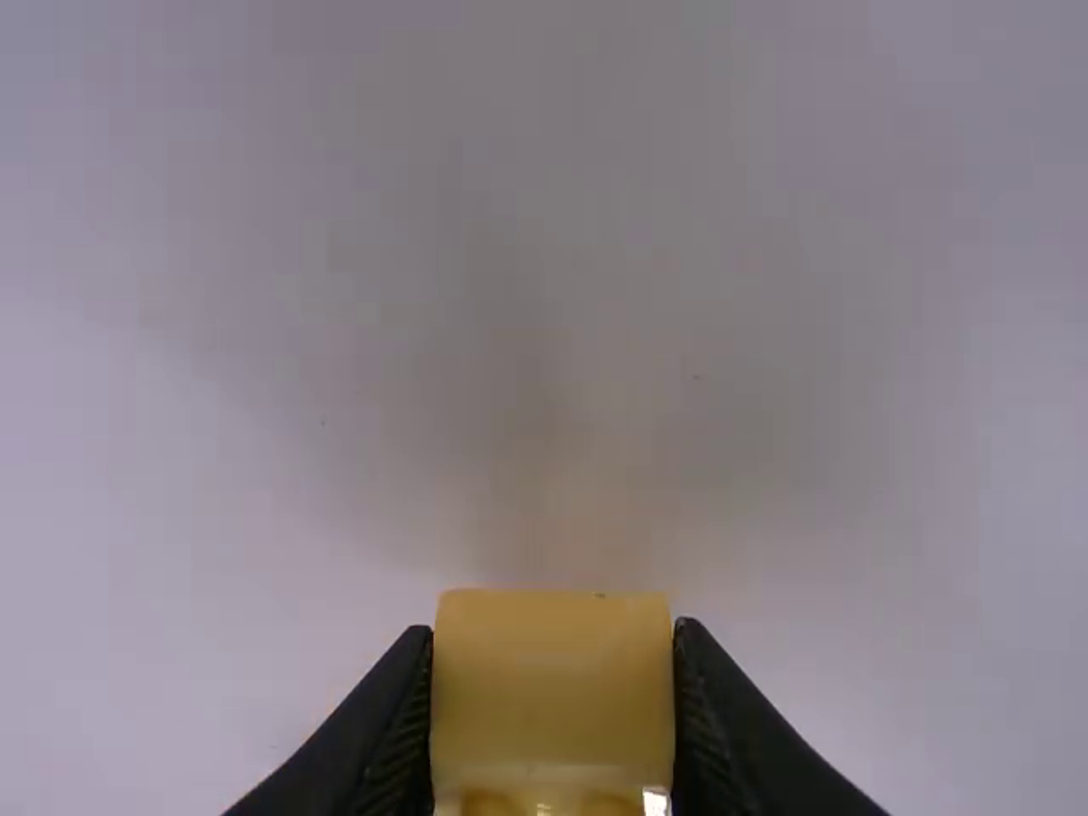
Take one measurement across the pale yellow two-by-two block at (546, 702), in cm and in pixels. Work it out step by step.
Real size ≈ 3.0 cm
Edges: (432, 702), (672, 702)
Apparent size = 672 - 432 = 240 px
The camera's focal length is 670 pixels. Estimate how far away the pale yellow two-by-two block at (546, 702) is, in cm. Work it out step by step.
Distance = focal length * real size / apparent size = 670 * 3.0 / 240 = 8.4 cm
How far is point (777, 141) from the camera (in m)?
0.084
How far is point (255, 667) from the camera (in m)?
0.166
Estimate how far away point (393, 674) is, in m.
0.076
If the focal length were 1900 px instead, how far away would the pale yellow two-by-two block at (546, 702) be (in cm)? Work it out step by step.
Distance = focal length * real size / apparent size = 1900 * 3.0 / 240 = 23.8 cm
